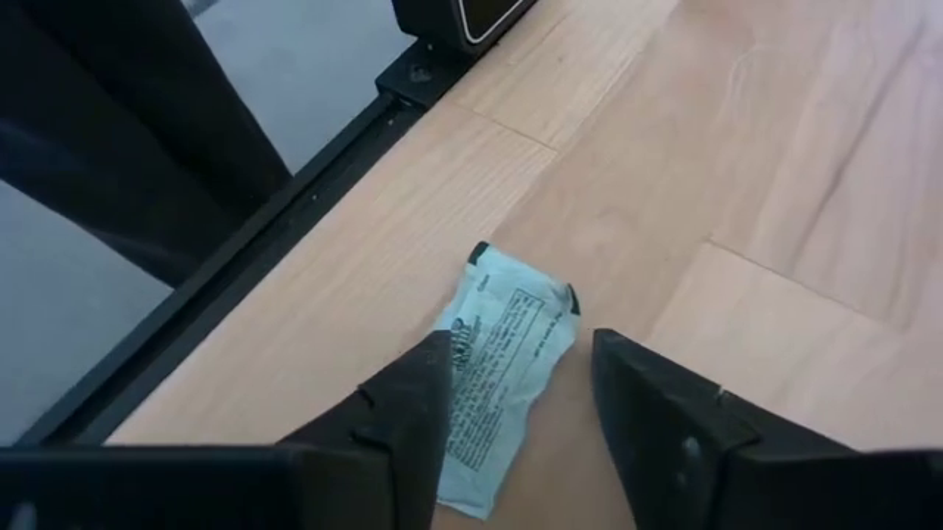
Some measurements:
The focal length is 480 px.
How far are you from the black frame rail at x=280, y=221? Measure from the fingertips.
approx. 67 mm

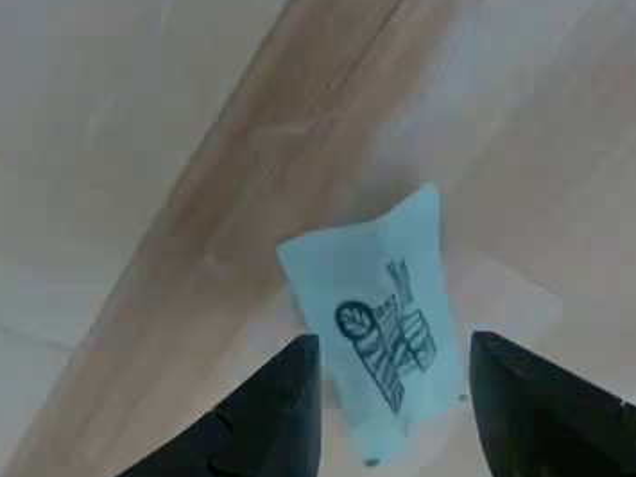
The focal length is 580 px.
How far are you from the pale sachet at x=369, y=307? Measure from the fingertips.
approx. 12 mm

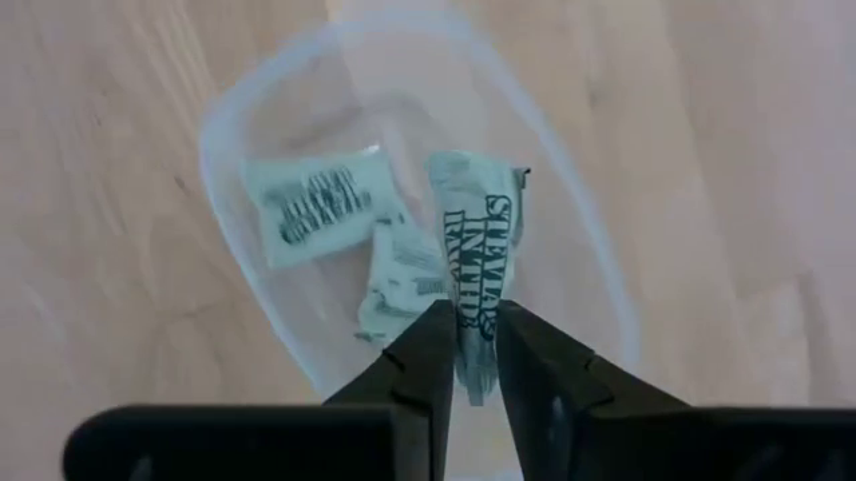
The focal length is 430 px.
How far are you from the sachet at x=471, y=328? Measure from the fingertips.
approx. 7 mm

